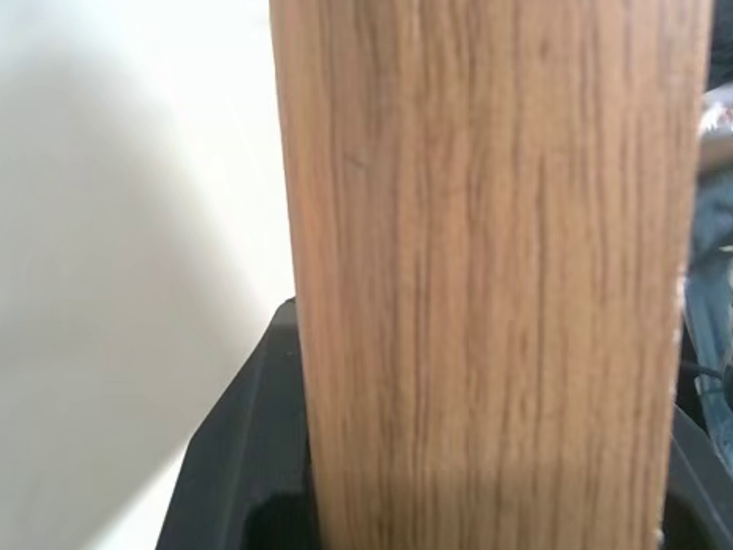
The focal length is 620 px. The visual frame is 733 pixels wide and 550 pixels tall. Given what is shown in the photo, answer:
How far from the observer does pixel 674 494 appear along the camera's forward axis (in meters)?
0.061

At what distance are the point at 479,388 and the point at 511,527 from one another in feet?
0.046

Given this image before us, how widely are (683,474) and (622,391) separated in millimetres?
16

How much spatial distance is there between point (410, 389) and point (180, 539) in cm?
2.5

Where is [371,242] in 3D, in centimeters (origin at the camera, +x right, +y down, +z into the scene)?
(0.0, -0.3, 5.1)

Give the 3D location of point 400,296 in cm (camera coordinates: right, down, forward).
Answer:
(0.3, 0.2, 5.2)

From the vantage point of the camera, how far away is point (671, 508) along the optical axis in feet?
0.200

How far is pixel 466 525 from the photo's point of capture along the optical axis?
57 millimetres

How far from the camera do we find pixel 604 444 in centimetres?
5.5

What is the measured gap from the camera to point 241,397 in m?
0.069

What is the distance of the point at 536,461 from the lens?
0.056 meters

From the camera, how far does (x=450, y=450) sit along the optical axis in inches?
2.17

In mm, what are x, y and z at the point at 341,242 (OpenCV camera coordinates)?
(-2, -3, 52)

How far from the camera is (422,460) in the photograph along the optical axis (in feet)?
0.182

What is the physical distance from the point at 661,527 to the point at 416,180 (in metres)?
0.042

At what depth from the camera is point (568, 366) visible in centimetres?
5.4

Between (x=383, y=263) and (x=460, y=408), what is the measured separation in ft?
0.048
